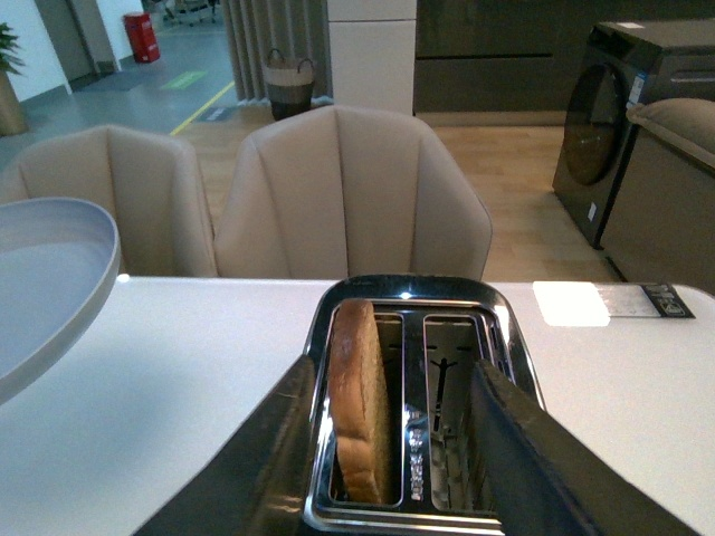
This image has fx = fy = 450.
Comparing the bread located at (358, 403) with the plate located at (45, 280), the object at greater depth is the plate.
The real-world distance between the spot at (18, 457) and the bread located at (358, 403) is approximately seventeen inches.
The distance of the toaster located at (413, 324) from the plate located at (45, 280) is about ten inches.
Between the toaster located at (413, 324) and the small label card located at (637, 299), the nearer to the camera turns out to be the toaster.
The depth at the spot at (578, 402) is nineteen inches.
The depth of the spot at (369, 476) is nine inches.
The spot at (623, 310) lies at roughly twenty-four inches from the camera.
